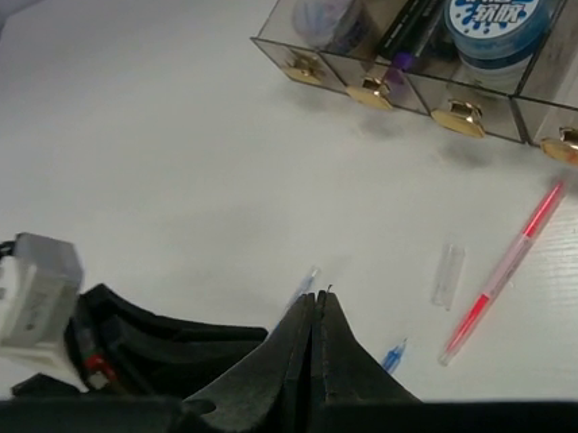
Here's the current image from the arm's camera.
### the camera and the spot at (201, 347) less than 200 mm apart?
no

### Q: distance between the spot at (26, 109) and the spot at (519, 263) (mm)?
682 mm

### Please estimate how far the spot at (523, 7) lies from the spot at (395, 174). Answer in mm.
149 mm

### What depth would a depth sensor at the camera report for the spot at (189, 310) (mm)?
483 mm

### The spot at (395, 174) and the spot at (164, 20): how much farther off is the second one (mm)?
243 mm

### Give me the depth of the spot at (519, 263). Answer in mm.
343 mm

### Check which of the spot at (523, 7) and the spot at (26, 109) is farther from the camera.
the spot at (26, 109)

